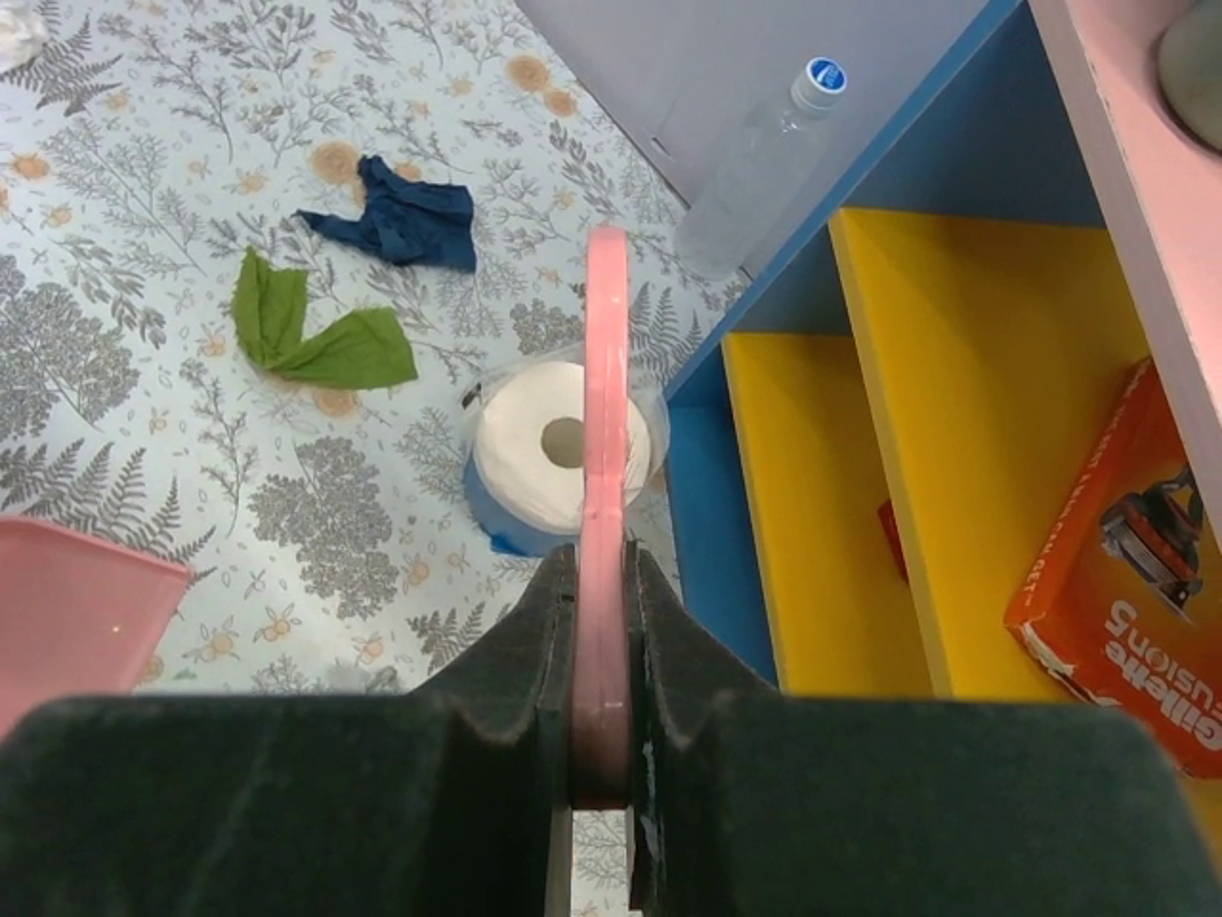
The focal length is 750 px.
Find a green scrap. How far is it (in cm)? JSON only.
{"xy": [316, 335], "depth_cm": 53.9}
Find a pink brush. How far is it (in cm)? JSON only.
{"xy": [608, 383], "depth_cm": 16.2}
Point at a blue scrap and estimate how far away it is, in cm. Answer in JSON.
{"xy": [405, 214], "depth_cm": 58.4}
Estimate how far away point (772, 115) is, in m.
0.517
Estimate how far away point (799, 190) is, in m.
0.580
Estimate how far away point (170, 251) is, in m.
0.547
